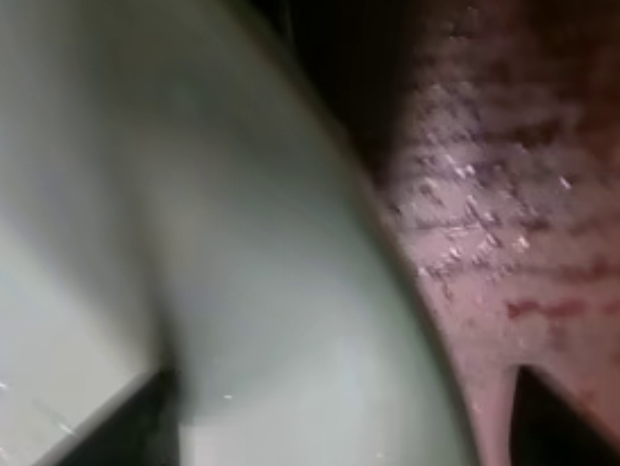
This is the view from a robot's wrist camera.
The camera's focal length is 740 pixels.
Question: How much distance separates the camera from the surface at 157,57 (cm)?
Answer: 9.3 centimetres

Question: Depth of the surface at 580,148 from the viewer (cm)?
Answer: 10.4 centimetres

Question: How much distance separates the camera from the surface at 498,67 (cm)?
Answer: 9.8 centimetres

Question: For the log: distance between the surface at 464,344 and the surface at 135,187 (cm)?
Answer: 6.4 centimetres

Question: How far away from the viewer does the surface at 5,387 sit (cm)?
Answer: 13.4 centimetres

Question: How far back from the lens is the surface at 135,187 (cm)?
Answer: 10.5 centimetres

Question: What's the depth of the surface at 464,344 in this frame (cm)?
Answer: 13.1 centimetres

